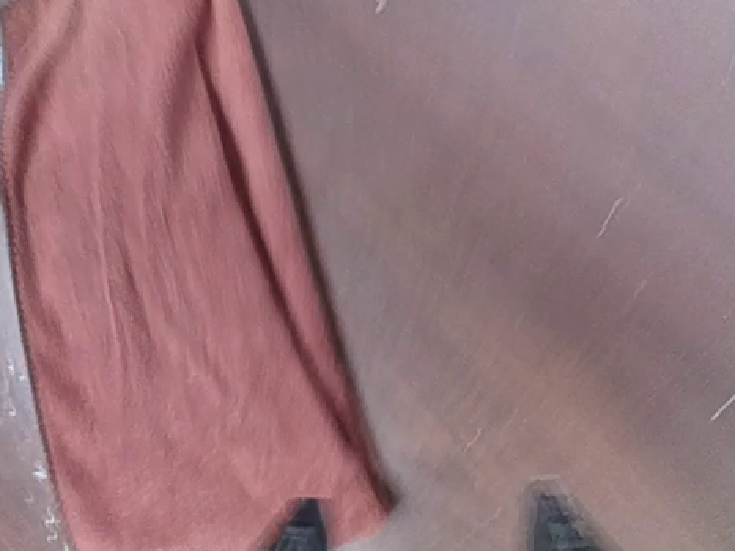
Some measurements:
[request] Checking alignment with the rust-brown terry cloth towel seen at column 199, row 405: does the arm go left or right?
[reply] left
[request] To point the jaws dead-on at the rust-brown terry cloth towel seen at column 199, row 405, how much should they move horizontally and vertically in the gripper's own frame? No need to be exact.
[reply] 10 cm left and 7 cm down
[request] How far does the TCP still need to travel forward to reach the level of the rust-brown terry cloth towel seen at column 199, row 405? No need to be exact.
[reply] 10 cm
